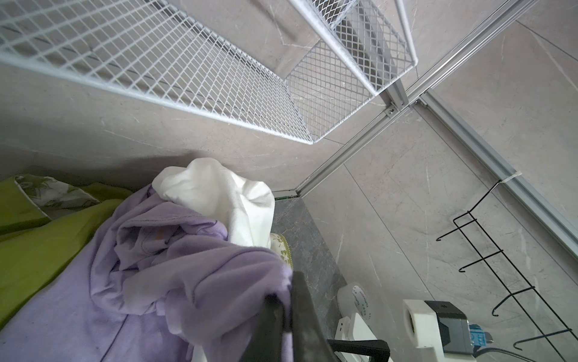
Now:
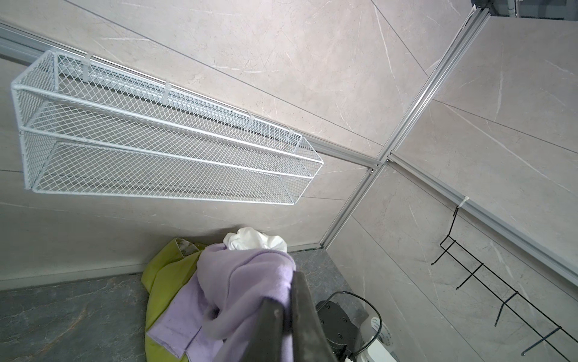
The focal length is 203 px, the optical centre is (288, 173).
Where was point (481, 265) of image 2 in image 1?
[499, 252]
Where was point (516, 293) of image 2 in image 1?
[530, 288]
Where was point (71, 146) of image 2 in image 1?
out of view
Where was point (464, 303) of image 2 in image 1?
[458, 283]
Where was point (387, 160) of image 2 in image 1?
[417, 101]
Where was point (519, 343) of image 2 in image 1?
[507, 330]
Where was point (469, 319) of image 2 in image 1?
[458, 298]
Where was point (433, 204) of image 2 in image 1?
[460, 171]
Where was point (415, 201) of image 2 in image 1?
[437, 162]
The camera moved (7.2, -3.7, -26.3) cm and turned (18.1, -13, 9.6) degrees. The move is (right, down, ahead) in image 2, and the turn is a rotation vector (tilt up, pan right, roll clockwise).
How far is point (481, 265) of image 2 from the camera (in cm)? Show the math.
In image 1: (499, 252)
Lens distortion: small
With the camera's turn undone = (499, 252) rotated by (-18.1, 13, -9.6) degrees = (728, 325)
Disparity in x = 728 - 481 = 247 px
Pixels from centre = 728 - 288 = 440 px
Depth = (focal length * move right - pixels from centre * move ahead) / disparity = (203 * 7.2 - 440 * (-26.3)) / 247 = (1461.6 - (-11572)) / 247 = 13033.6 / 247 = 52.8 cm
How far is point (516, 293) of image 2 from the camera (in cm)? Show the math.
In image 1: (530, 288)
Lens distortion: small, but non-square pixels can throw off triangulation
Estimated depth: about 48.4 cm
